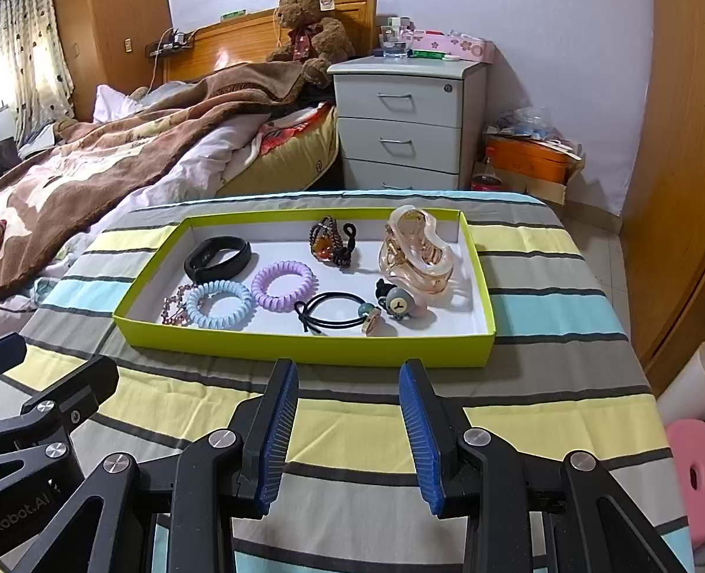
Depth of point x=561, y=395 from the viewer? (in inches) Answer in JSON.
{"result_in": 7.9}
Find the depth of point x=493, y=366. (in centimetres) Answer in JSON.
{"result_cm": 22.5}
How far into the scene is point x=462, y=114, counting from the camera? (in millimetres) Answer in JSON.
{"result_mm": 865}
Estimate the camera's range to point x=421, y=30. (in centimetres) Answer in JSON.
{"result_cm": 105.4}
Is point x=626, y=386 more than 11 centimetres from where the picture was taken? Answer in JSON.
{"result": true}
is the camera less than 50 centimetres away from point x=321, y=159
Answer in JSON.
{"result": false}
